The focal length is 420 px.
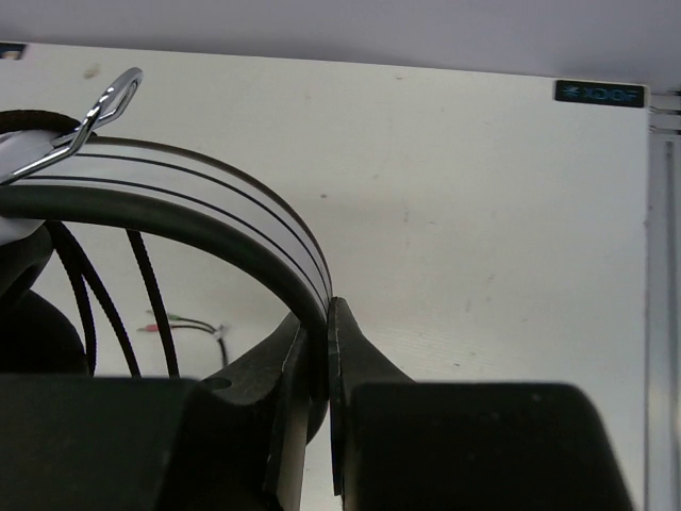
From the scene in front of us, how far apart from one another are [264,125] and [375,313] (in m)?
0.318

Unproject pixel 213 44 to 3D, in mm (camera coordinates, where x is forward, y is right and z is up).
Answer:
(644, -199, 340)

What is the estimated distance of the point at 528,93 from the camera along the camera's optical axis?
1.818 ft

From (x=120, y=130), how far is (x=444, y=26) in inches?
19.51

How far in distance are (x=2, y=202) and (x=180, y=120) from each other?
0.603 meters

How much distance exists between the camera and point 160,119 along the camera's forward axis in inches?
24.97

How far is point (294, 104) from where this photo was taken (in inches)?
23.79

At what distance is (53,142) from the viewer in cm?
9.7

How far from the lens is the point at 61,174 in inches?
3.51

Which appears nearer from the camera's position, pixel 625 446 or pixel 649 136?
pixel 625 446

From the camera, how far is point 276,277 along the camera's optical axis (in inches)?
4.02

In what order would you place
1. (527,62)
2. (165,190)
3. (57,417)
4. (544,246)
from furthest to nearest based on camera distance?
(527,62), (544,246), (165,190), (57,417)

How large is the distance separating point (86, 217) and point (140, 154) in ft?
0.070

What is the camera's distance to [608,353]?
1.464ft

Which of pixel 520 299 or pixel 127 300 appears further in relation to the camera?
pixel 127 300

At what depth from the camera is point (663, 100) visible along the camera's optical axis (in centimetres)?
53.7

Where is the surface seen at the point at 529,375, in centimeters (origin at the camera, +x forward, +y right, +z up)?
(45.2, 20.6, -12.4)

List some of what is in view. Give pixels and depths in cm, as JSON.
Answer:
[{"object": "headband", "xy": [213, 228], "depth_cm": 9.3}]
